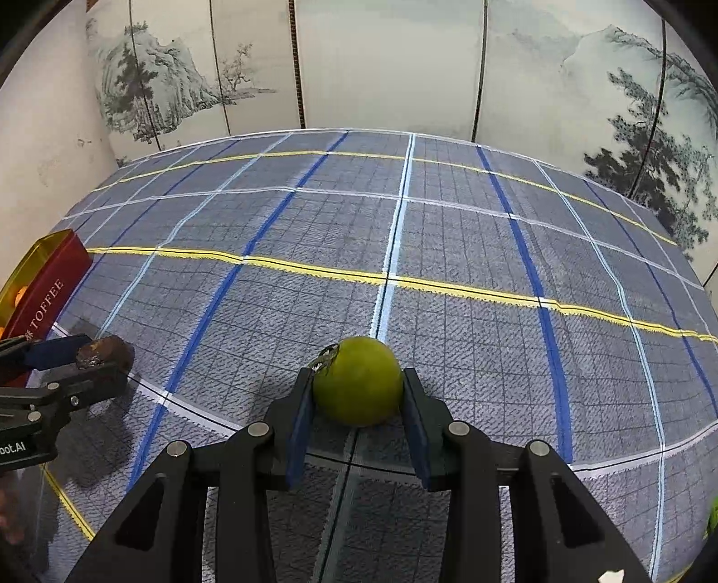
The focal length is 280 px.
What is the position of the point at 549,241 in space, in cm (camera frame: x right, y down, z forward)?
(16.9, -4.6, 20.4)

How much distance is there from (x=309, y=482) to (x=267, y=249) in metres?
0.16

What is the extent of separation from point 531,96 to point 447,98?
229 millimetres

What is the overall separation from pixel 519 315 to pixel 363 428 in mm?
114

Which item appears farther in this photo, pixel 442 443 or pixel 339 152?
pixel 339 152

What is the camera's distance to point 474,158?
0.33 metres

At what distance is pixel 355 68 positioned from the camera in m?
0.57

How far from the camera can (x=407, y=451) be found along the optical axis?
104 mm

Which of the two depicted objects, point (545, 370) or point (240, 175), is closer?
point (545, 370)

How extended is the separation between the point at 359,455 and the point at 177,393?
10.0 cm

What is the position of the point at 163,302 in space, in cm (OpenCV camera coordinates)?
(-14.0, 0.6, 16.3)

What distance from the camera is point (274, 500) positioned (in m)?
0.09

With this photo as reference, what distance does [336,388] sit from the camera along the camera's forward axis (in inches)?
3.80

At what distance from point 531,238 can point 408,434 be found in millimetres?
200

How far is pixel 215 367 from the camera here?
0.13 m

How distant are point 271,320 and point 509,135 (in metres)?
0.77

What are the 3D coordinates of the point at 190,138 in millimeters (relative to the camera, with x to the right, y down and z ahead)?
(-789, -737, 994)

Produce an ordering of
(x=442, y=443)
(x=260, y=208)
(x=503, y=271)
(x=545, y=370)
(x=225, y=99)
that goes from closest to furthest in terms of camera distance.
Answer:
(x=442, y=443) → (x=545, y=370) → (x=503, y=271) → (x=260, y=208) → (x=225, y=99)

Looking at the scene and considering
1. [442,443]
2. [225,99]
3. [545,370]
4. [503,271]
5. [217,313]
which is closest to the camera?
[442,443]

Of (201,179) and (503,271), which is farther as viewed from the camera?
(201,179)

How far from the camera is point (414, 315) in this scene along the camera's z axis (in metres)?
0.15

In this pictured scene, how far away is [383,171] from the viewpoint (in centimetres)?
28.6

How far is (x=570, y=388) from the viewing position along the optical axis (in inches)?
4.52
